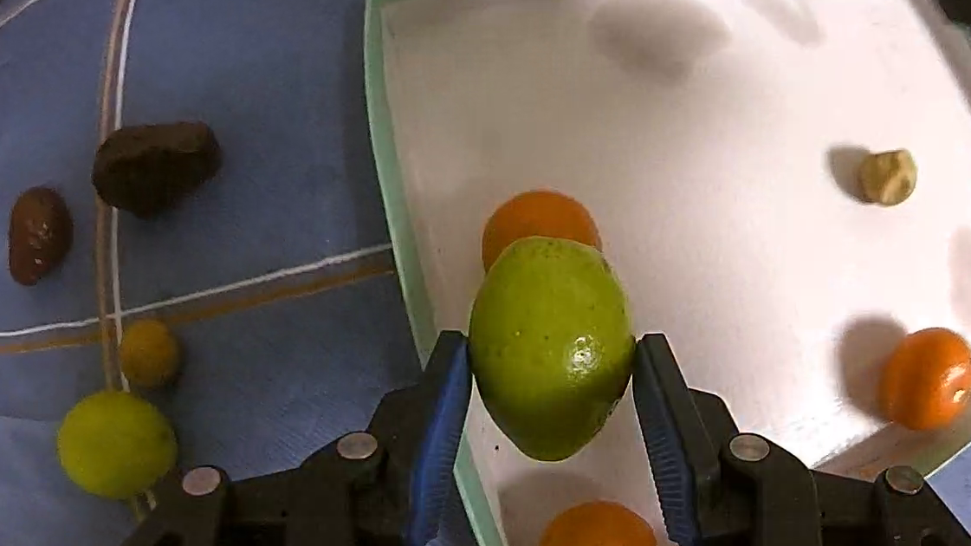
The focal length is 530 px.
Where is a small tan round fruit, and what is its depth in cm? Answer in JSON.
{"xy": [149, 352], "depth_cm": 14.0}
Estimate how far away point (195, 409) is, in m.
0.15
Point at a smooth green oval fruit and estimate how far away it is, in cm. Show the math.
Location: (548, 316)
Edges: (470, 348), (633, 348)
Span in pixels = 633 − 470 = 163 px
Physical span ≈ 3.4 cm
Distance = focal length × physical span ÷ span in pixels = 530 × 3.4 ÷ 163 = 11.1 cm
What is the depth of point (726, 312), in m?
0.17
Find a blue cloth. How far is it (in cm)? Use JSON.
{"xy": [212, 0], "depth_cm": 20.5}
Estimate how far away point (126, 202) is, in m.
0.15
